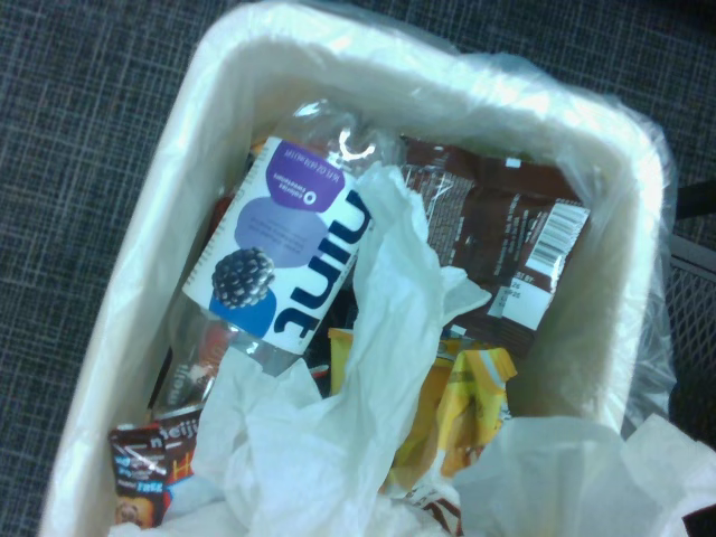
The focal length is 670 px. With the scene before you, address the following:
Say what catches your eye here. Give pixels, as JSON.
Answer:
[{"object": "purple label", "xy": [279, 263]}]

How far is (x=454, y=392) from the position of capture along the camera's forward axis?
25.1cm
